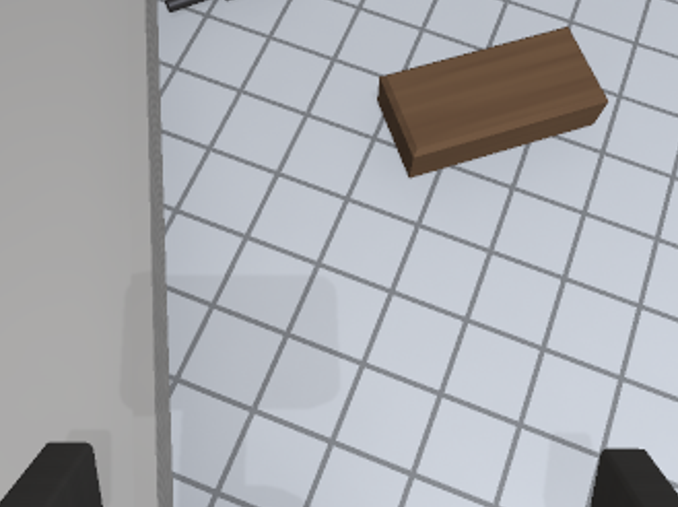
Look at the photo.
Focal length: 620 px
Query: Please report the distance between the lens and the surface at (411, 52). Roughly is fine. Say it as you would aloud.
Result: Eight inches.
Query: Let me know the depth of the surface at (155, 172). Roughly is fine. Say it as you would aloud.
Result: Seven inches.
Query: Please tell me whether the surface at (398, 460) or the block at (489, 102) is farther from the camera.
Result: The block at (489, 102).
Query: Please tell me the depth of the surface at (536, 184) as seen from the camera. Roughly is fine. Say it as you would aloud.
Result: Seven inches.
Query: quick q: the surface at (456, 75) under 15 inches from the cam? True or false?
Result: True.
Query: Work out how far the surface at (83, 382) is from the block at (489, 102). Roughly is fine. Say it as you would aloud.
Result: Five inches.
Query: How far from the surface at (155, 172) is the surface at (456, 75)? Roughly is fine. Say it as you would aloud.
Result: Three inches.
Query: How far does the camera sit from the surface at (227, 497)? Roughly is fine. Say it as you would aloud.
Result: Six inches.
